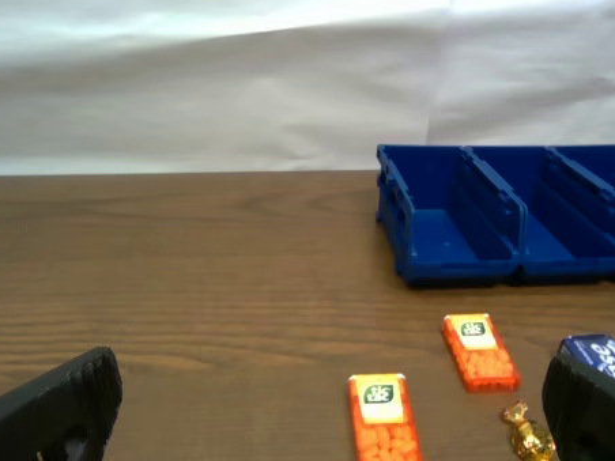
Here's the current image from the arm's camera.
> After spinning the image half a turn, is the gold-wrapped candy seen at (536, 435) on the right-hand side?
no
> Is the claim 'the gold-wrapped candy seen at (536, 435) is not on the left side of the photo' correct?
yes
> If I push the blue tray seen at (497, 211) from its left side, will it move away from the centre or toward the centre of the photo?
away from the centre
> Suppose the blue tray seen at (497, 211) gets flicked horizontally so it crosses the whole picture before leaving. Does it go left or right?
left
